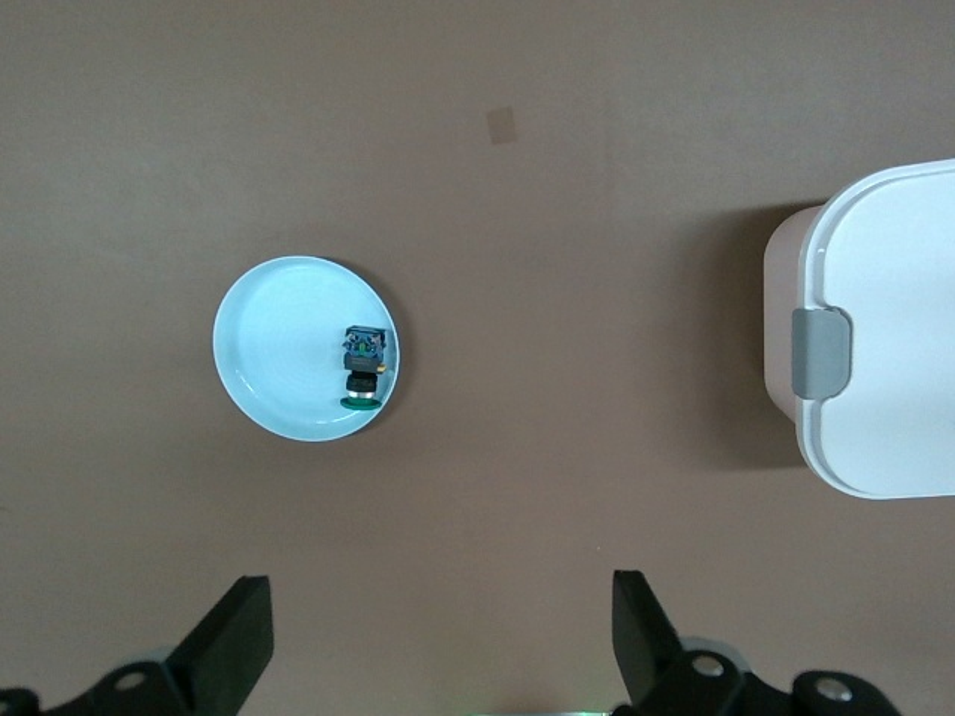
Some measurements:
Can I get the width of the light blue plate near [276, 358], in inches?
It measures about 7.3 inches.
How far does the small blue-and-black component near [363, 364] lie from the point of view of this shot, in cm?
Somewhere near 55.0 centimeters.
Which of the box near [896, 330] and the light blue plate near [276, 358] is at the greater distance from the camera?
I think the light blue plate.
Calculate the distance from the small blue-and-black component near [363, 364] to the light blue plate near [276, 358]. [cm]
Roughly 10.1 centimeters in a straight line.
